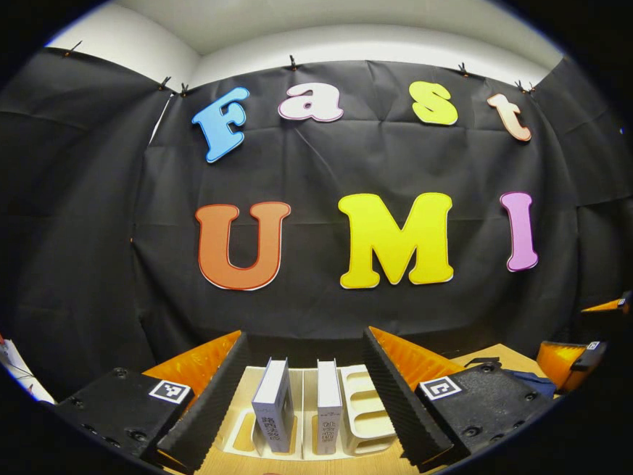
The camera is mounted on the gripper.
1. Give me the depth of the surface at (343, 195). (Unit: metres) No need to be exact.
0.56
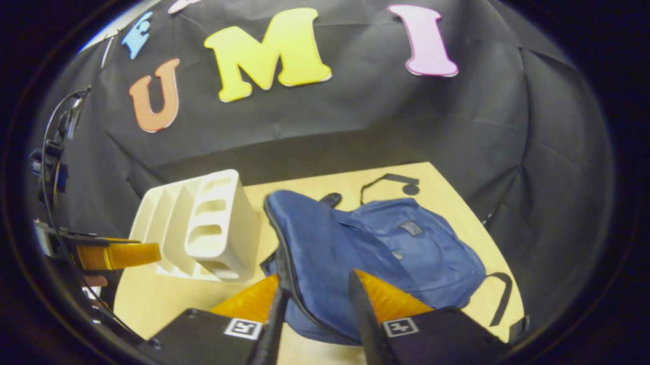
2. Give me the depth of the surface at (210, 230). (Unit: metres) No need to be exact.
0.35
